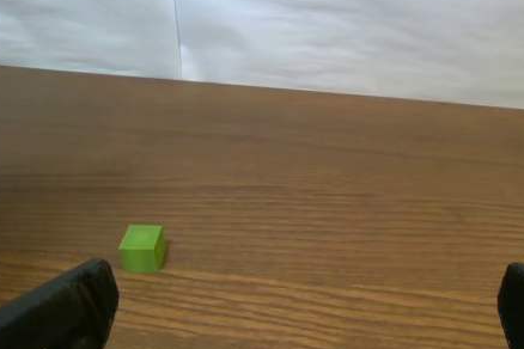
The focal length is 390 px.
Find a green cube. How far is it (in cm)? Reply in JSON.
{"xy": [142, 248], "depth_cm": 29.9}
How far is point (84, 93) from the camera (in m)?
0.574
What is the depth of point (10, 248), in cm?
32.1
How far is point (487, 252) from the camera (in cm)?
35.2
